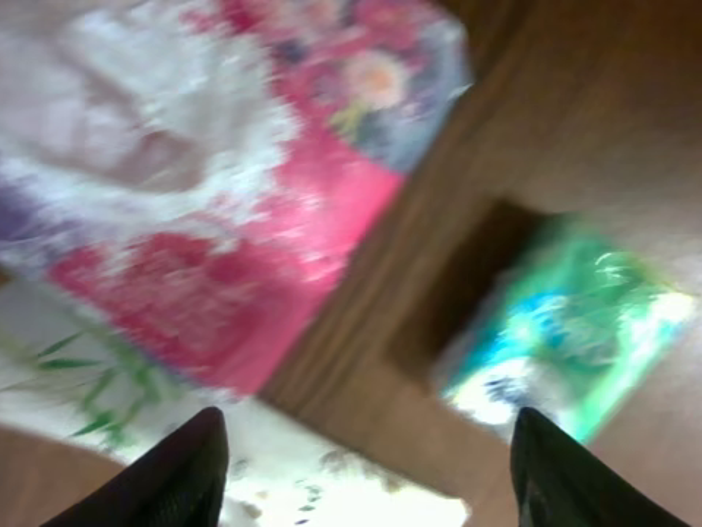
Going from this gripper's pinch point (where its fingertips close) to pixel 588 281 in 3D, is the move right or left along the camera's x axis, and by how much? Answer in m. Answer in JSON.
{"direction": "right", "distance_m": 0.074}

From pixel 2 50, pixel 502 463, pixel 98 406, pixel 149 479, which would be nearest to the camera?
pixel 149 479

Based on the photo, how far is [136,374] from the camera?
0.156 m

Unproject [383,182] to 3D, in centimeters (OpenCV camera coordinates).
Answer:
(0.9, -2.2, 12.8)

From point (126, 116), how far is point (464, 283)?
0.411ft

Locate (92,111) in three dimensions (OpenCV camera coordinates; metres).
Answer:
(-0.063, -0.037, 0.117)

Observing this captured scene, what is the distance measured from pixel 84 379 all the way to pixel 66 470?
0.251 feet

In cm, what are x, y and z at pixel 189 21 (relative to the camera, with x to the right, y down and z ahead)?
(-3.8, -5.7, 11.3)

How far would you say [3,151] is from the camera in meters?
0.116

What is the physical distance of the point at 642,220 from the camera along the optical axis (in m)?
0.176

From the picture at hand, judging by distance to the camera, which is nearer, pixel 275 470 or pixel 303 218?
pixel 303 218

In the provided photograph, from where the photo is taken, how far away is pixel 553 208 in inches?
6.92

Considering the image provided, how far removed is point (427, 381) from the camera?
0.616 ft

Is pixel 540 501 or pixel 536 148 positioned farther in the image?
pixel 536 148

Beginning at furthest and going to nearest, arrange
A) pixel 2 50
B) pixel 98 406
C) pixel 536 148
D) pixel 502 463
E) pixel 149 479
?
1. pixel 502 463
2. pixel 536 148
3. pixel 98 406
4. pixel 2 50
5. pixel 149 479

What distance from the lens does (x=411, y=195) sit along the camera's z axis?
0.176 m

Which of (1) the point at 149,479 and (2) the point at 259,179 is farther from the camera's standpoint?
(2) the point at 259,179

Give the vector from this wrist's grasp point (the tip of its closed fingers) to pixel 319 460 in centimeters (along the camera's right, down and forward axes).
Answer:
(-1.4, 4.2, 9.1)

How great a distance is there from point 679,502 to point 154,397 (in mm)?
214

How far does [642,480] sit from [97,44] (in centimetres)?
24.5

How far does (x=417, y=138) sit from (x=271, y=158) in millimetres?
40

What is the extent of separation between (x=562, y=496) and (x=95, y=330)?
148 millimetres

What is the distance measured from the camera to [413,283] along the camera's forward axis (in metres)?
0.181

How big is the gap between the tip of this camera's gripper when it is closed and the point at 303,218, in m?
0.056

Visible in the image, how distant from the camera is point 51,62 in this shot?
0.115 m

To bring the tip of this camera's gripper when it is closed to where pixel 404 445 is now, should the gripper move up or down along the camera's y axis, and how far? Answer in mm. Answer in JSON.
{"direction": "down", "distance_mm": 40}

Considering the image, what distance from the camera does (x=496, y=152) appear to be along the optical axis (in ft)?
0.568
